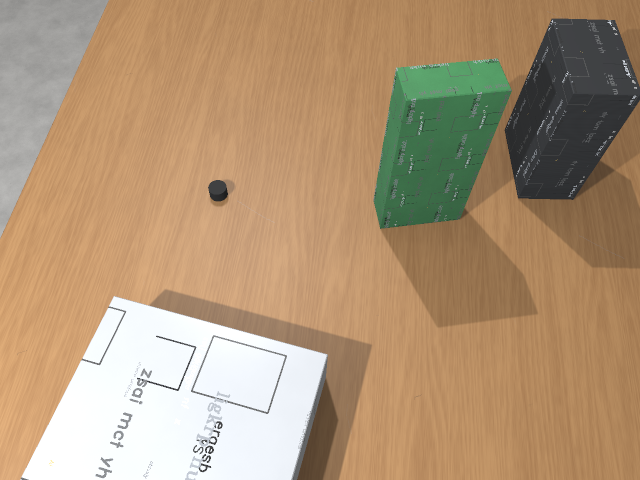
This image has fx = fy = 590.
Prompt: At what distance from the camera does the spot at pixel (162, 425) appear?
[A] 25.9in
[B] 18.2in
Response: [B] 18.2in

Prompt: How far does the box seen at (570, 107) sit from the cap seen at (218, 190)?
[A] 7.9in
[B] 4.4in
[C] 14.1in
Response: [C] 14.1in

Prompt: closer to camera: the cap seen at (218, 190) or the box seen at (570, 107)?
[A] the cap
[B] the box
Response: [B] the box

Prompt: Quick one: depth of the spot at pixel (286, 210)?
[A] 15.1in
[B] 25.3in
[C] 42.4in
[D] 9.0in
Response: [B] 25.3in

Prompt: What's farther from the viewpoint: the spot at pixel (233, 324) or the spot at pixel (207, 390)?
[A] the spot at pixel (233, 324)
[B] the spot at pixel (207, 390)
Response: [A] the spot at pixel (233, 324)

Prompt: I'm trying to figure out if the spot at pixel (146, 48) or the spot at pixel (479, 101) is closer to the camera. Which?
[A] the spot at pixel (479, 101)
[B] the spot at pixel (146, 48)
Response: [A] the spot at pixel (479, 101)

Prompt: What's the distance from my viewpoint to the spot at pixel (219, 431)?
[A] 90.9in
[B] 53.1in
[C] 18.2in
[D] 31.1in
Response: [C] 18.2in

